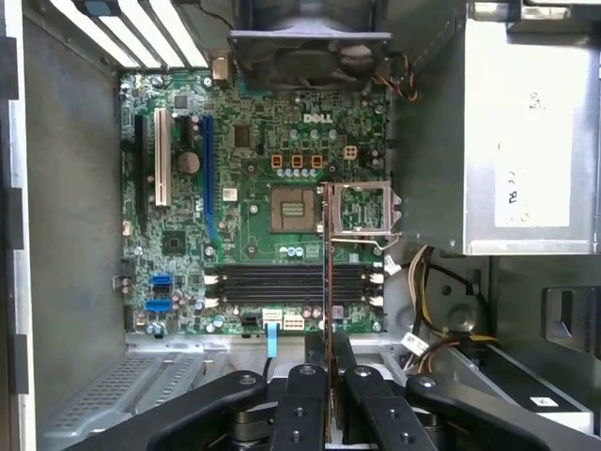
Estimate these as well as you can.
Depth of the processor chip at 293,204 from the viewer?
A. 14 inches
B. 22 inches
A
